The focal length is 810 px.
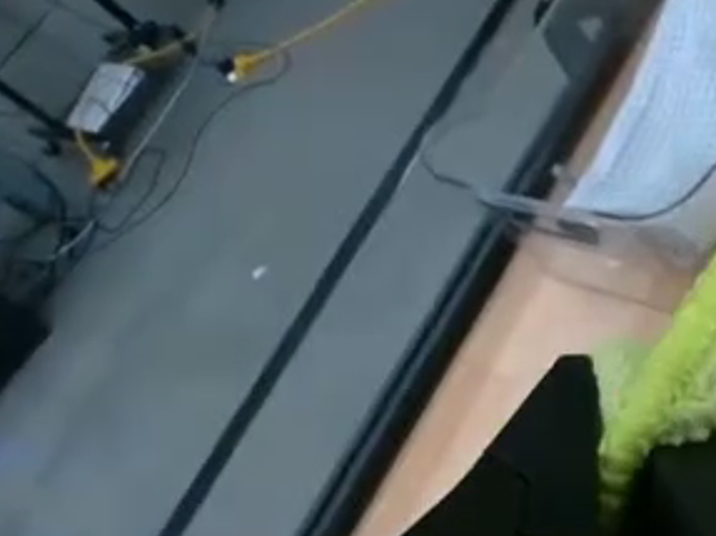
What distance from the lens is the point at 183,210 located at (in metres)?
2.783

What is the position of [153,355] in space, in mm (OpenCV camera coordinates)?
(-558, 246, 2433)

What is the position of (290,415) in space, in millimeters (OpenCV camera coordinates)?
(-145, 339, 1928)

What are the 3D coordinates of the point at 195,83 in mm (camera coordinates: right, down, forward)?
(-598, -708, 3271)

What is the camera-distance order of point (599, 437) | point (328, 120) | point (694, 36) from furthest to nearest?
point (328, 120), point (694, 36), point (599, 437)

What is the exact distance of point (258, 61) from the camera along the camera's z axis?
299.8 centimetres

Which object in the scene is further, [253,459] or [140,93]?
[140,93]

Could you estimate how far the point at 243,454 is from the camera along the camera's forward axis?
1.960 m

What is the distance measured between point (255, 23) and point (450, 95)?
121.8 cm

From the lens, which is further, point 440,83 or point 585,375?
point 440,83

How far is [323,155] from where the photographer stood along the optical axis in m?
2.448

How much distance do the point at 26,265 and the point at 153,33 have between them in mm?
1043

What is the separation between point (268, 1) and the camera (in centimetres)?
322.9

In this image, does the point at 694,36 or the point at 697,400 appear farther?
the point at 694,36

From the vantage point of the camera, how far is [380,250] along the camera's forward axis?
6.712 feet

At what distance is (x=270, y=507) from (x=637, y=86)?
4.943 feet

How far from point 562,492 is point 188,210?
276.5 centimetres

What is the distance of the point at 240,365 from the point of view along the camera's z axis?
2.151 meters

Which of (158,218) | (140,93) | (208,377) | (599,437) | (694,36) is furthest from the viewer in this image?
(140,93)

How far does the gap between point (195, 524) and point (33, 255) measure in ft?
5.143

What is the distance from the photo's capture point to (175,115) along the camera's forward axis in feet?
10.578

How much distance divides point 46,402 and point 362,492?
2.414 m

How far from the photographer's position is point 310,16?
294.3cm
